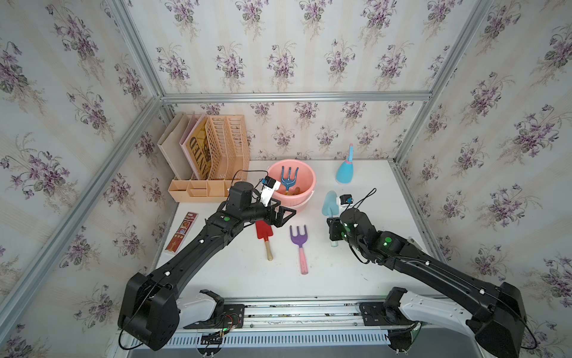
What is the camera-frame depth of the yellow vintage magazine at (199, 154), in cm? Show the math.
Physical span ≈ 22.6 cm
Edges: (196, 129), (202, 178)
Span in pixels = √((202 - 196)² + (178 - 129)²) = 49 px
Focal length ≈ 220 px
Depth = focal length × physical span / span in pixels = 220 × 22.6 / 49 = 101.5 cm
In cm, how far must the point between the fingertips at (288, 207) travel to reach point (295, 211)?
5.1
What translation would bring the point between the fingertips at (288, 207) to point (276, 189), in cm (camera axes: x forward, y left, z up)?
-6.6, 3.9, 6.7
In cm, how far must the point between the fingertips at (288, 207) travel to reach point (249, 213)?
16.1
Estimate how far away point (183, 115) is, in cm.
99.6
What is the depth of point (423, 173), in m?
1.08
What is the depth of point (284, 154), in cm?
124.5
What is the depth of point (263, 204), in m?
0.69
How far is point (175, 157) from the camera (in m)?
0.91
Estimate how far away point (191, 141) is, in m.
0.91
